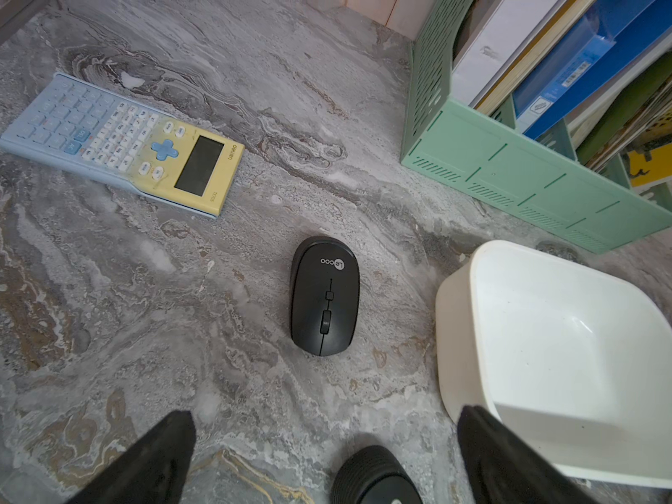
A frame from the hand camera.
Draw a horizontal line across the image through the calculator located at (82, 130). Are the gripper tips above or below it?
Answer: below
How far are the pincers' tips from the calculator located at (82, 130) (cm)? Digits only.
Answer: 27.5
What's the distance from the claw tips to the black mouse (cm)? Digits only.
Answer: 13.4
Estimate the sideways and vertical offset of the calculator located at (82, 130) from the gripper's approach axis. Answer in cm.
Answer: left 19.4, then up 7.1
